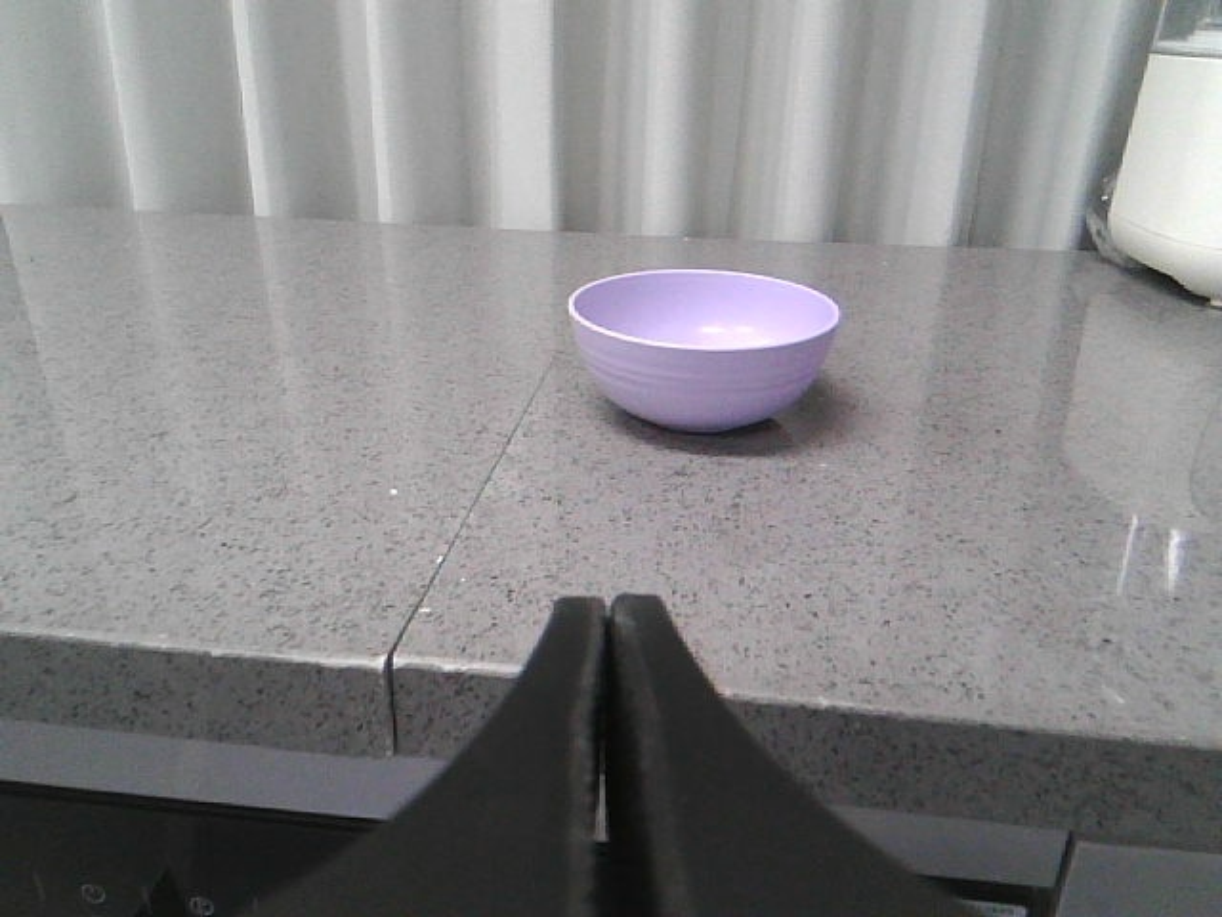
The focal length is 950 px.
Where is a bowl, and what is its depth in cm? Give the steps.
Pixel: (701, 352)
Endpoints: (581, 351), (827, 351)
Apparent size = 827 - 581 = 246 px
Actual size ≈ 11.5 cm
Distance from the camera = focal length * actual size / apparent size = 950 * 11.5 / 246 = 44.4 cm
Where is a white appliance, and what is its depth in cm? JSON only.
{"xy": [1165, 220], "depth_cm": 68.7}
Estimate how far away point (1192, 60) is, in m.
0.653
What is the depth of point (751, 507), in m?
0.400
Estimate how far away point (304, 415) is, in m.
0.483
